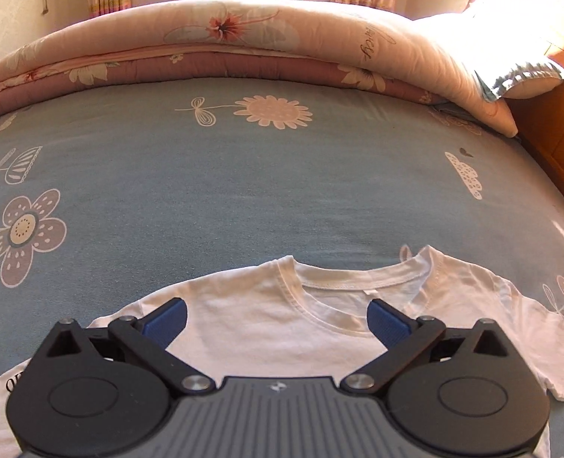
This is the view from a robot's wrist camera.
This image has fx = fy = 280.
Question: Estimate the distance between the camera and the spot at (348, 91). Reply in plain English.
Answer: It's roughly 62.9 cm from the lens.

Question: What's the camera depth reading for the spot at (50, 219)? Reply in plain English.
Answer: The depth is 27.7 cm.

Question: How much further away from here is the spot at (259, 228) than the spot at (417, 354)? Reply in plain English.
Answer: By about 24.1 cm.

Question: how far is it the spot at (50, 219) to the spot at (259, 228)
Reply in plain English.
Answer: I get 28.6 cm.

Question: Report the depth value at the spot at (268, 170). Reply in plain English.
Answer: Roughly 37.6 cm.

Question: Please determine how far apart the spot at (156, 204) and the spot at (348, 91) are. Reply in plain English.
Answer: It comes to 55.1 cm.

